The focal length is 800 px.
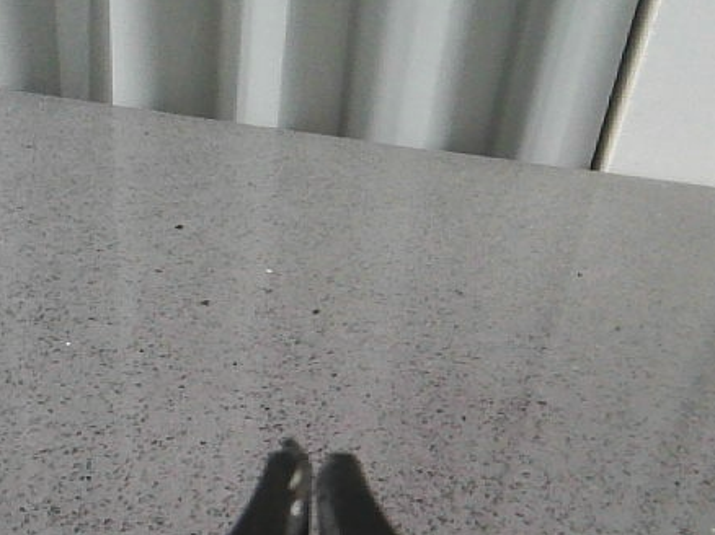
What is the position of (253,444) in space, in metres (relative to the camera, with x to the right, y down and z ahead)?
(-0.043, 0.073, 0.327)

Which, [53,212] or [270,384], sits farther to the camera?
[53,212]

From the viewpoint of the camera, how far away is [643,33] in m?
0.627

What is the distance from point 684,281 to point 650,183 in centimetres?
16.7

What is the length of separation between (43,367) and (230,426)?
0.300ft

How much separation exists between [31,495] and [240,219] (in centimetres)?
25.6

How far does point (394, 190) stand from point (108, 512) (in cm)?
35.6

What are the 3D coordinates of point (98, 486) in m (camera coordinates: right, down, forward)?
(-0.097, 0.083, 0.295)

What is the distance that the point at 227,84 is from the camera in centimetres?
68.0

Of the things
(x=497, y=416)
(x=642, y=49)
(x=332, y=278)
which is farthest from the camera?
(x=642, y=49)

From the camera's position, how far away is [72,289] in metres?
0.411

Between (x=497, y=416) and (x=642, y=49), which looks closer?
(x=497, y=416)

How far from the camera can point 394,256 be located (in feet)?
1.619

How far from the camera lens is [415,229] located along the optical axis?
0.533 m

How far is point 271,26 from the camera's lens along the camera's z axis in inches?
25.05

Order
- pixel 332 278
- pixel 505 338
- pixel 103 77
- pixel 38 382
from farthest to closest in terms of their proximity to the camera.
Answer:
pixel 103 77 → pixel 332 278 → pixel 505 338 → pixel 38 382

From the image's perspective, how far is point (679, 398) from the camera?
40.0 centimetres

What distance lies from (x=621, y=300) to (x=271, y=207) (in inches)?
8.90

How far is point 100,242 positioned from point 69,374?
129mm

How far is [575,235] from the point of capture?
555mm

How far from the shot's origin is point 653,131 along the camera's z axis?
65.7 centimetres

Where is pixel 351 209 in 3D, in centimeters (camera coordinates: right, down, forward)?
(-0.4, -3.9, 54.6)
